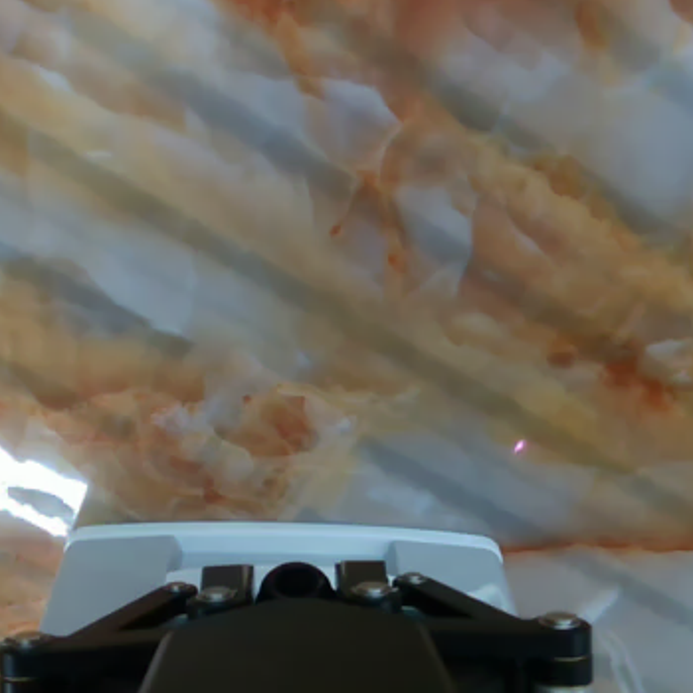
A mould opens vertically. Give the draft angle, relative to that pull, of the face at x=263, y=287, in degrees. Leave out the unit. 90
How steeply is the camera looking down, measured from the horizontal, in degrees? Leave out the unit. 62
